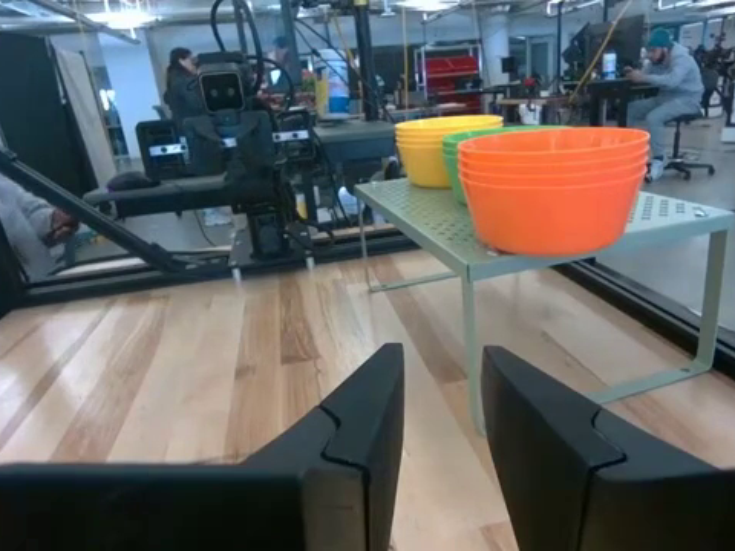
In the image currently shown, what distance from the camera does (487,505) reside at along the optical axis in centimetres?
29.9

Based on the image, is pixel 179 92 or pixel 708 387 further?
pixel 179 92

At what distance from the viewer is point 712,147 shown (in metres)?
4.709

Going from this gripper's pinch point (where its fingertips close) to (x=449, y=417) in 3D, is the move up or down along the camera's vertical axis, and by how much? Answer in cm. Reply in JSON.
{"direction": "down", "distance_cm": 9.2}

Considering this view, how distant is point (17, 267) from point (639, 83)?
160.88 inches

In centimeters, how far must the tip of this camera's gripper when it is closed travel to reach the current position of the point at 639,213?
33.6

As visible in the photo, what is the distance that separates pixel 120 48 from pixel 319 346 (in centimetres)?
339.3

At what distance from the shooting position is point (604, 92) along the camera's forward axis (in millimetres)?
3745

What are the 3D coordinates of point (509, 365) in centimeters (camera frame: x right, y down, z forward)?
(2.7, 1.7, 9.2)

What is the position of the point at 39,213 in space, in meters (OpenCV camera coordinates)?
(-0.497, -0.094, 0.781)

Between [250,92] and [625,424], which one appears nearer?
[625,424]

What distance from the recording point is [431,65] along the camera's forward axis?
11.312 feet

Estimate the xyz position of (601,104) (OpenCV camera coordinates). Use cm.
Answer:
(187.2, -136.9, 385.3)

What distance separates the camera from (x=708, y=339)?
397 mm

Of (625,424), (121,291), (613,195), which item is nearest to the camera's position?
(625,424)

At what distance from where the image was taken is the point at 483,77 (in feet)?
11.916

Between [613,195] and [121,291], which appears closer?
[613,195]

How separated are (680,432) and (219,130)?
20.52 inches

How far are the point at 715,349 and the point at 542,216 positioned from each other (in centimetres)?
24.7

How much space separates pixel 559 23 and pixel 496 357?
13.726 ft

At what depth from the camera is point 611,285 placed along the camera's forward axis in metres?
0.540

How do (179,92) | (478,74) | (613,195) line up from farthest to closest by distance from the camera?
1. (478,74)
2. (179,92)
3. (613,195)

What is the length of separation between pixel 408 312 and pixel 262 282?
248 mm

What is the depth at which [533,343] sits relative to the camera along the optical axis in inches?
18.68

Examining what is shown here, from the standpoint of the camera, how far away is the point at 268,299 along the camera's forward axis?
654mm

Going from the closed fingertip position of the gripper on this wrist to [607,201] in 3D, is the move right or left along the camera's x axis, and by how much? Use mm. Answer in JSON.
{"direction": "right", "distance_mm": 121}

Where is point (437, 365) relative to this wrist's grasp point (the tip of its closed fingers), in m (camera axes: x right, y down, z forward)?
(0.048, 0.064, 0.351)
